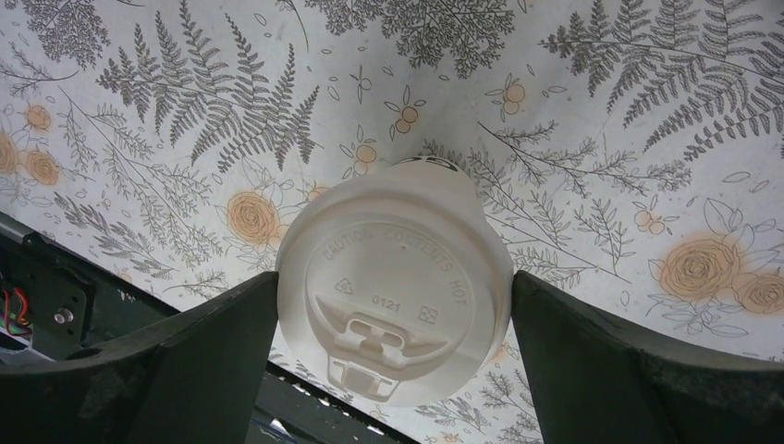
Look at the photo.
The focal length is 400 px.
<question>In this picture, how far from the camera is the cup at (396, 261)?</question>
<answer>13.0 centimeters</answer>
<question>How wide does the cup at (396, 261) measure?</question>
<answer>8.5 centimeters</answer>
